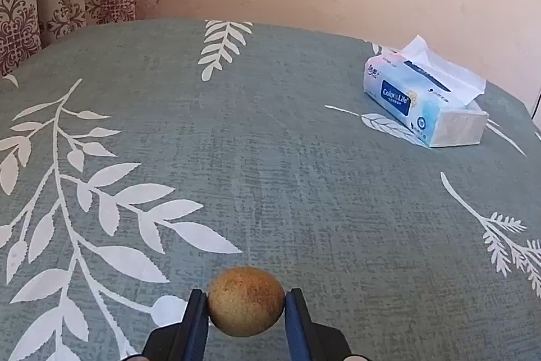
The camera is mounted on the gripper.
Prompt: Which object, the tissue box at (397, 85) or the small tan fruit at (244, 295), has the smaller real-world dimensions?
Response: the small tan fruit

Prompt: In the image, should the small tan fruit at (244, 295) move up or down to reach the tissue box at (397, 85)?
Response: up

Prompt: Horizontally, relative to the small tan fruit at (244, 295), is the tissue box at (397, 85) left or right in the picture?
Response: right

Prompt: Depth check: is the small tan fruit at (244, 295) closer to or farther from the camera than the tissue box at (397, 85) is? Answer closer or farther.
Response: closer

